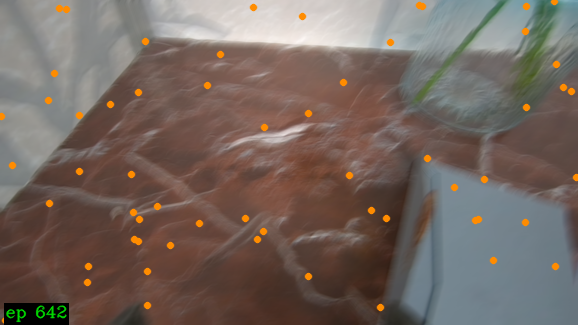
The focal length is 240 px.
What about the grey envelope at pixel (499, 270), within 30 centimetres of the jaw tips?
yes
